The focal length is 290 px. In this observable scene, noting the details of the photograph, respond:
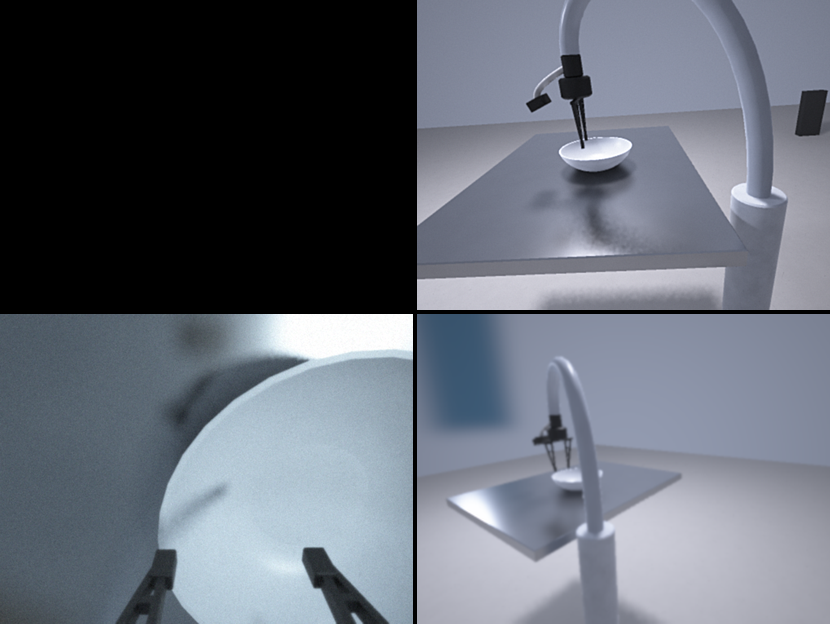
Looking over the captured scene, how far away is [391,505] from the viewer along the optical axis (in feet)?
0.630

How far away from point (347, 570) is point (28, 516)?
0.232 metres

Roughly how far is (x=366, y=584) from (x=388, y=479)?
0.253ft

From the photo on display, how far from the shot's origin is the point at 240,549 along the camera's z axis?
203mm

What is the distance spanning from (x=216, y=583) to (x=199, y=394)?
0.402 feet

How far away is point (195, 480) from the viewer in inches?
6.27

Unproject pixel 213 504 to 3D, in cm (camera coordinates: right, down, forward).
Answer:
(0.4, 2.3, 18.3)

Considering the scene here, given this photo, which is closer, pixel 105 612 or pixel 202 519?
pixel 202 519

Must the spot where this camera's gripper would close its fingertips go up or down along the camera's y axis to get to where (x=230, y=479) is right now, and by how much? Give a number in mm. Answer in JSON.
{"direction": "up", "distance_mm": 29}

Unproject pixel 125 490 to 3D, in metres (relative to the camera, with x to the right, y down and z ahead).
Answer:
(-0.056, 0.015, 0.195)

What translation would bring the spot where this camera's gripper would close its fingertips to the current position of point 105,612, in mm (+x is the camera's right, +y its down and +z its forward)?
(-99, 86, 124)

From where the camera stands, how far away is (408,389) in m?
0.139

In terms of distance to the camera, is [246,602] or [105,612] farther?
[105,612]

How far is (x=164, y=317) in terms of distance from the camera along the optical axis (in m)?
0.152

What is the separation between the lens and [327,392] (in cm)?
14.7

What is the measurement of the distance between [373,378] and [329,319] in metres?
0.044

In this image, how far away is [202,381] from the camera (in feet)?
0.544

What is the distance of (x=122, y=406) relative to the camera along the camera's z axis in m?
0.172

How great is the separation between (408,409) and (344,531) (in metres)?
0.094

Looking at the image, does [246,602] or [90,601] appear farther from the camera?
[90,601]

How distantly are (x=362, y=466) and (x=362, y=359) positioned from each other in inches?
3.54

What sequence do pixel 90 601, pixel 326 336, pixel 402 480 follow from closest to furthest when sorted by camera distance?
pixel 326 336 < pixel 402 480 < pixel 90 601

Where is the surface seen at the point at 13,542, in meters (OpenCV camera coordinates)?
(-0.143, 0.054, 0.212)

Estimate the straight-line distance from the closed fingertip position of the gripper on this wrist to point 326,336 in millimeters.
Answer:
126

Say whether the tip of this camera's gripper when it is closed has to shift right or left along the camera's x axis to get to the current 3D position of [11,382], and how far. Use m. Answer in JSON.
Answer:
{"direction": "left", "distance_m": 0.126}

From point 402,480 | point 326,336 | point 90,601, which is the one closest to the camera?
point 326,336

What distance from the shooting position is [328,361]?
11.4 centimetres
